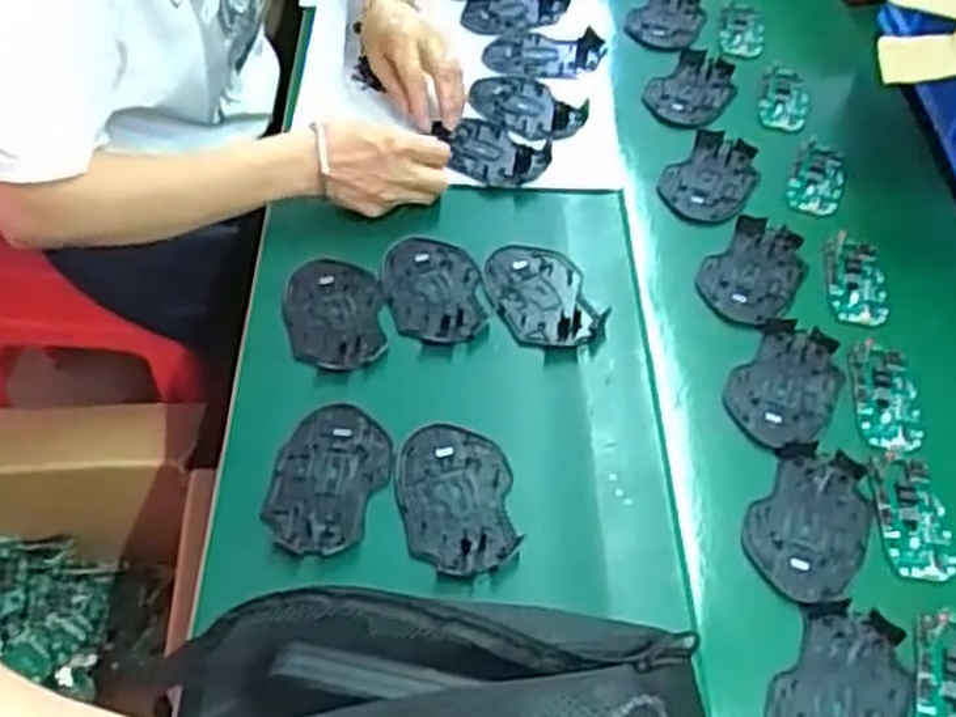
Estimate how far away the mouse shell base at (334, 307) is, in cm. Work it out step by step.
Endpoints: (332, 258), (332, 371)
Physical span ≈ 8.6 cm
Span in pixels = 371 - 258 = 113 px
Focal length ≈ 960 px
Distance from the camera = focal length · physical span / span in pixels = 960 · 8.6 / 113 = 73.1 cm
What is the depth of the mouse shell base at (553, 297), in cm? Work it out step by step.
Endpoints: (494, 309), (609, 309)
Physical span ≈ 8.9 cm
Span in pixels = 609 - 494 = 115 px
Distance from the camera = focal length · physical span / span in pixels = 960 · 8.9 / 115 = 74.3 cm
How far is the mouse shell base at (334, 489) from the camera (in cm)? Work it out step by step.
Endpoints: (361, 409), (291, 554)
Physical span ≈ 10.8 cm
Span in pixels = √((361 - 291)² + (554 - 409)²) = 161 px
Distance from the camera = focal length · physical span / span in pixels = 960 · 10.8 / 161 = 64.4 cm
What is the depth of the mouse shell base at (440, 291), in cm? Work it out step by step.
Endpoints: (432, 238), (432, 344)
Physical span ≈ 8.3 cm
Span in pixels = 344 - 238 = 106 px
Distance from the camera = focal length · physical span / span in pixels = 960 · 8.3 / 106 = 75.2 cm
